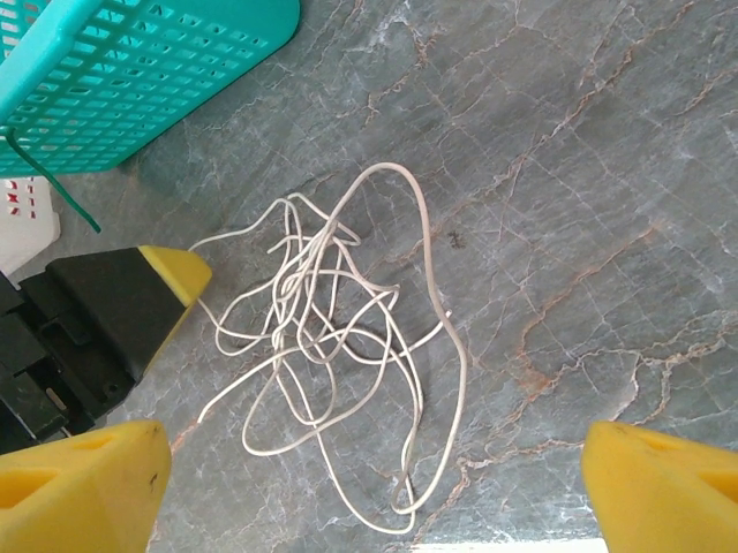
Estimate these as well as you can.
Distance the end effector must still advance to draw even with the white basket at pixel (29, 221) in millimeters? 247
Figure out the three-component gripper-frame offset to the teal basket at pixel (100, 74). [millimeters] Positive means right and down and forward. -113, -66, 132
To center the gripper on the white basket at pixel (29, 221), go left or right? left
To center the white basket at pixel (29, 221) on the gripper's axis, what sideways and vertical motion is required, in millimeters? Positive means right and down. -257, 39
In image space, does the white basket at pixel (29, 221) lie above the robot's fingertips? yes
